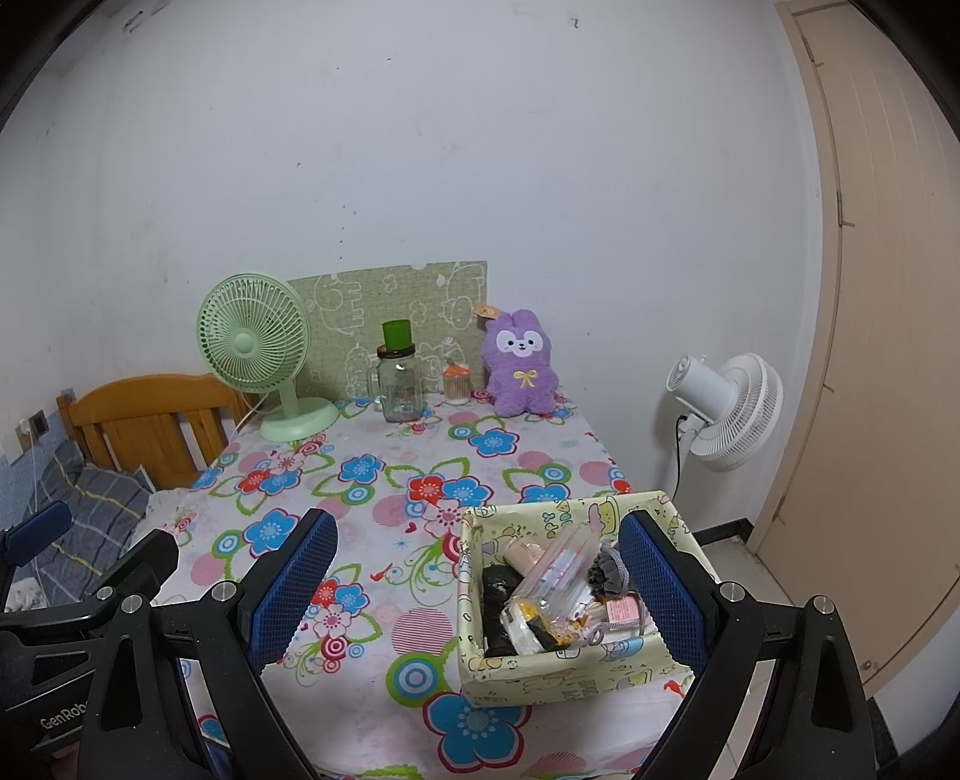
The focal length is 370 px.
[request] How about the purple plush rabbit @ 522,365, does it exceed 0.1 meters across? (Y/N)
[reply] Y
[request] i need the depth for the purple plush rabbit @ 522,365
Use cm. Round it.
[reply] 68 centimeters
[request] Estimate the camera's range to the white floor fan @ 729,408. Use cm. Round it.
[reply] 67 centimeters
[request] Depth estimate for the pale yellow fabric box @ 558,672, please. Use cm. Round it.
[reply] 19 centimeters
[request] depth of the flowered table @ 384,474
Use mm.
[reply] 536 millimeters
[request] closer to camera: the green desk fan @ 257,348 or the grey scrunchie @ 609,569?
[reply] The grey scrunchie
